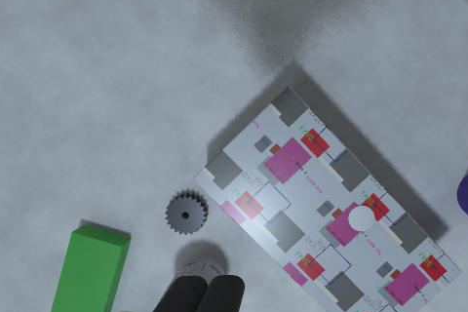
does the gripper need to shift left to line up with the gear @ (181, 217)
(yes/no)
Yes
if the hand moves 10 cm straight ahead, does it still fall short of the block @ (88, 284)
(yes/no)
Yes
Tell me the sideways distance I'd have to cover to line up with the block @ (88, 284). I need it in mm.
Probably 175 mm to the left.
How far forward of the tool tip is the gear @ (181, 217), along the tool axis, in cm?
I'd say 25.6 cm.
